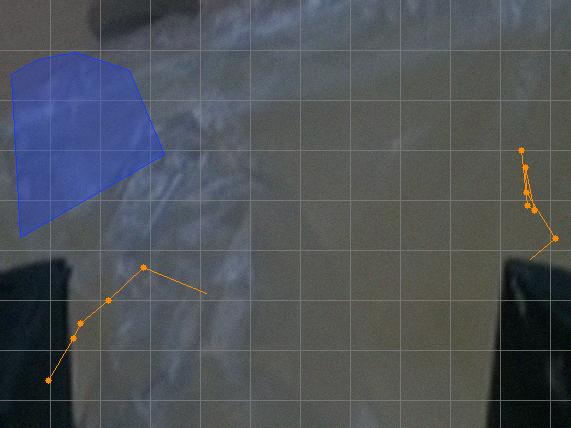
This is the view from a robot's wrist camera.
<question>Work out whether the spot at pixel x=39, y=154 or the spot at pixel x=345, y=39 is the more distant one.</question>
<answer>The spot at pixel x=345, y=39.</answer>
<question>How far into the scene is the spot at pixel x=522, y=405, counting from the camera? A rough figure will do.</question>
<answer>Approximately 0.10 m.</answer>
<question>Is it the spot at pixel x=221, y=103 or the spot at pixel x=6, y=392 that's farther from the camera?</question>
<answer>The spot at pixel x=221, y=103.</answer>
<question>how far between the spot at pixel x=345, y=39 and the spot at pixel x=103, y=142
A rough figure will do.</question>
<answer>Approximately 0.05 m.</answer>
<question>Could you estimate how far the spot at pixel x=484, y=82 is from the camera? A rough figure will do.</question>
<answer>Approximately 0.19 m.</answer>
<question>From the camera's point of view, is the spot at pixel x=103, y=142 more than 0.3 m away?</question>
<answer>No.</answer>
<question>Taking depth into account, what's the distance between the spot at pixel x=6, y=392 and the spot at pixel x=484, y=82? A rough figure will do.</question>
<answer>Approximately 0.14 m.</answer>
